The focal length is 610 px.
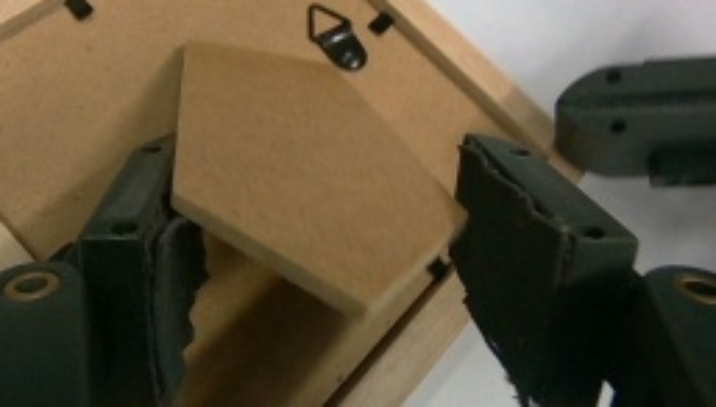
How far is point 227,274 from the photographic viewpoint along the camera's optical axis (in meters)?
0.11

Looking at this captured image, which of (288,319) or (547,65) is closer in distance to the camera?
(288,319)

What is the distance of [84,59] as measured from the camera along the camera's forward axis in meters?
0.12

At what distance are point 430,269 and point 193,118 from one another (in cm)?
6.4

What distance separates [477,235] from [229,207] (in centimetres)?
3.9

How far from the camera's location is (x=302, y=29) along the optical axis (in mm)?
144

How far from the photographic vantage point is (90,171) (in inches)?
4.55

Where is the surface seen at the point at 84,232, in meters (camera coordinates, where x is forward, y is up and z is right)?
(0.067, -0.004, -0.032)

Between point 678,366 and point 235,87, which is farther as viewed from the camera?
point 235,87

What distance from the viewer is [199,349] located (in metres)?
0.11

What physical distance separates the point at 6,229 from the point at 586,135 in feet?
0.39

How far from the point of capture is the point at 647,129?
0.13 metres

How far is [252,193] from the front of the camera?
0.262 feet

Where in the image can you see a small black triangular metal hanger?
(338, 37)

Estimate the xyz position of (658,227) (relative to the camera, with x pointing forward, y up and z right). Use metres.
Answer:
(0.197, -0.007, 0.090)

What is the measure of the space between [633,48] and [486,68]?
0.10m

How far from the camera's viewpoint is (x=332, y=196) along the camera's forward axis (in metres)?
0.09
